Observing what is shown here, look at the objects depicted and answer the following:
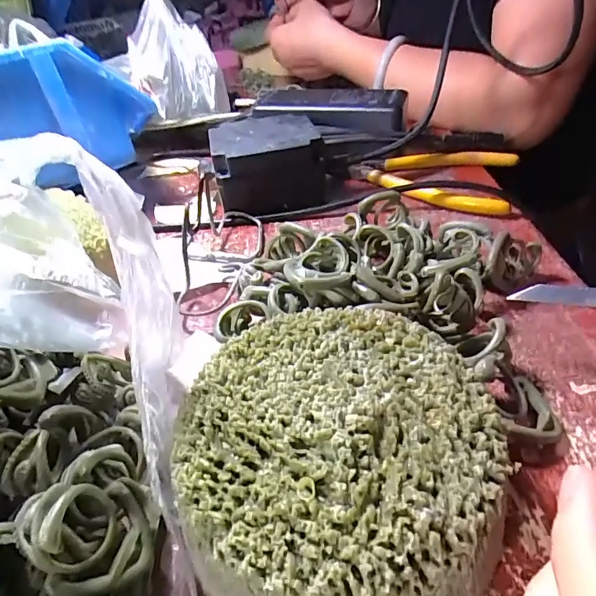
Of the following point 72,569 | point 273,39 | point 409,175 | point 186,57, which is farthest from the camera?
point 273,39

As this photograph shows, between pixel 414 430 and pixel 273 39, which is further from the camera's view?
pixel 273 39

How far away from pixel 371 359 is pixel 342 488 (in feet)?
0.16

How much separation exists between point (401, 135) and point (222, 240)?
16.4cm

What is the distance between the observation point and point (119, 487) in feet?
0.45

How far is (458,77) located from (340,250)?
0.26m

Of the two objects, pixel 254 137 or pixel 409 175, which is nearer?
pixel 254 137

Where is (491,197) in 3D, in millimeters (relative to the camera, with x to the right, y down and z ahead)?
(130, -67, 289)

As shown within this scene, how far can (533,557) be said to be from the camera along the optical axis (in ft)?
0.45

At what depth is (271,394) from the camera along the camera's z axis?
0.455 feet

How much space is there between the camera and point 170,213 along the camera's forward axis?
0.34 m

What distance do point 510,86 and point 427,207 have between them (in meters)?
0.15

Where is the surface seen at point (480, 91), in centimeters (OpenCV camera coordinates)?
(15.3, -17.3, 36.3)

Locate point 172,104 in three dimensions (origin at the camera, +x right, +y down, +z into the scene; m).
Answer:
(-0.114, -0.176, 0.391)

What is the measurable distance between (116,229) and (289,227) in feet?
0.41

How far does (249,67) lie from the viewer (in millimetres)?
649

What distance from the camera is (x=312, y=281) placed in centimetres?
18.4

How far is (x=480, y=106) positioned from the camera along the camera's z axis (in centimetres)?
35.8

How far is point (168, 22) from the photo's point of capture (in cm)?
39.4

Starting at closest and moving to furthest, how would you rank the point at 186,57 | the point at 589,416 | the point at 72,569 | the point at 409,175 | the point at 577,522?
the point at 577,522 → the point at 72,569 → the point at 589,416 → the point at 409,175 → the point at 186,57

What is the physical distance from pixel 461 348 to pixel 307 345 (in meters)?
0.09

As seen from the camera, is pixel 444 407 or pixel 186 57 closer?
pixel 444 407

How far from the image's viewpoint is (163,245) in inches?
11.81
